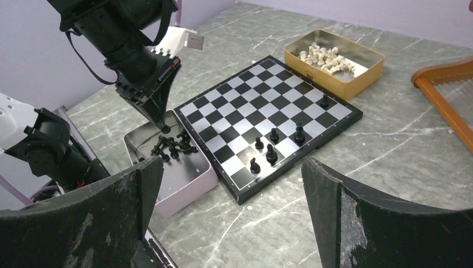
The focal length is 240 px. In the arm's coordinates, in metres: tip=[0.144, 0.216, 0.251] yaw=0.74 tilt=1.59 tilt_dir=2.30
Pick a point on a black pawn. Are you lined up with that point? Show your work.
Black pawn: at (258, 145)
Where the gripper would land if lowered straight down: (271, 262)
Gap right in the picture ≈ -0.006 m
Gap up in the picture ≈ 0.187 m
Picture right, in the arm's axes = (cos(yaw), sin(yaw)) = (cos(0.74), sin(0.74)) = (0.738, 0.674)
Picture up, in the arm's axes = (-sin(yaw), cos(yaw)) = (-0.674, 0.738)
Move = gap right * picture right + gap up * picture up = -0.006 * (0.738, 0.674) + 0.187 * (-0.674, 0.738) = (-0.130, 0.134) m
Target = tip + move = (0.144, 0.216) + (-0.130, 0.134) = (0.014, 0.350) m
Distance to move = sqrt((-0.130)^2 + 0.134^2) = 0.187 m
Lined up (within 0.02 m)? 0.187 >= 0.02, so no
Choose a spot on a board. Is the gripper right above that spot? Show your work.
Board: at (266, 97)
Where the gripper would land if lowered straight down: (271, 262)
Gap right in the picture ≈ 0.018 m, after correcting for the viewing angle (in raw pixels, the point is left of the landing spot)
Gap up in the picture ≈ 0.313 m
Picture right, in the arm's axes = (cos(yaw), sin(yaw)) = (cos(0.74), sin(0.74)) = (0.738, 0.674)
Picture up, in the arm's axes = (-sin(yaw), cos(yaw)) = (-0.674, 0.738)
Move = gap right * picture right + gap up * picture up = 0.018 * (0.738, 0.674) + 0.313 * (-0.674, 0.738) = (-0.198, 0.243) m
Target = tip + move = (0.144, 0.216) + (-0.198, 0.243) = (-0.054, 0.459) m
Distance to move = sqrt((-0.198)^2 + 0.243^2) = 0.313 m
Lined up (within 0.02 m)? 0.313 >= 0.02, so no
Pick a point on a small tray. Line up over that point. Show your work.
Small tray: at (345, 83)
Where the gripper would land if lowered straight down: (271, 262)
Gap right in the picture ≈ 0.169 m
Gap up in the picture ≈ 0.286 m
Picture right, in the arm's axes = (cos(yaw), sin(yaw)) = (cos(0.74), sin(0.74)) = (0.738, 0.674)
Picture up, in the arm's axes = (-sin(yaw), cos(yaw)) = (-0.674, 0.738)
Move = gap right * picture right + gap up * picture up = 0.169 * (0.738, 0.674) + 0.286 * (-0.674, 0.738) = (-0.068, 0.325) m
Target = tip + move = (0.144, 0.216) + (-0.068, 0.325) = (0.076, 0.541) m
Distance to move = sqrt((-0.068)^2 + 0.325^2) = 0.332 m
Lined up before moving (within 0.02 m)? 0.332 >= 0.02, so no
